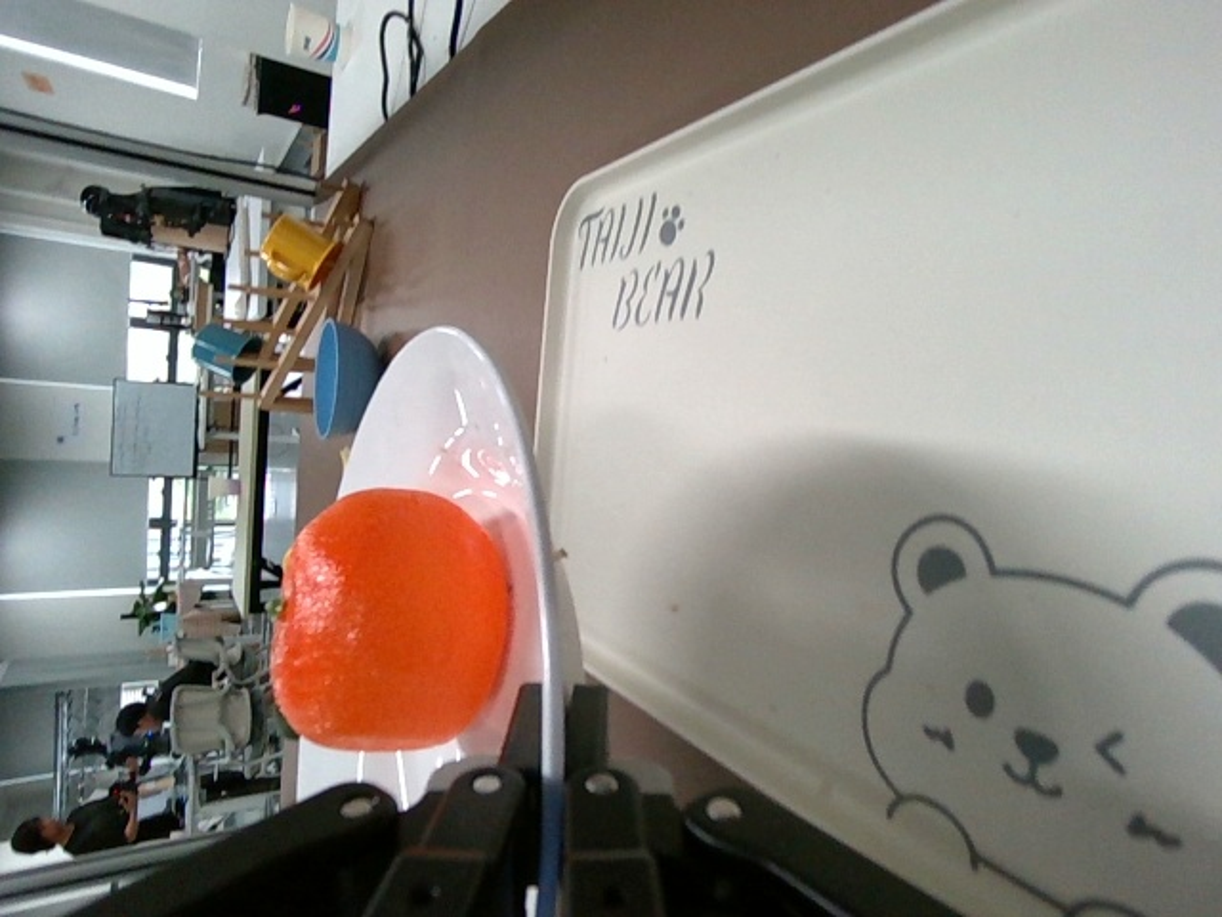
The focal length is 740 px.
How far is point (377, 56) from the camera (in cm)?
92.7
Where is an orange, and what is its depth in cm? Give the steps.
Position in the image: (392, 629)
Endpoints: (376, 750), (408, 490)
Span in pixels = sqrt((408 - 376)^2 + (750 - 490)^2) = 262 px
Actual span: about 6.6 cm
Distance = focal length * actual span / span in pixels = 740 * 6.6 / 262 = 18.6 cm
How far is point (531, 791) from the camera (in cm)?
12.3
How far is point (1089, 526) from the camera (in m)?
0.188
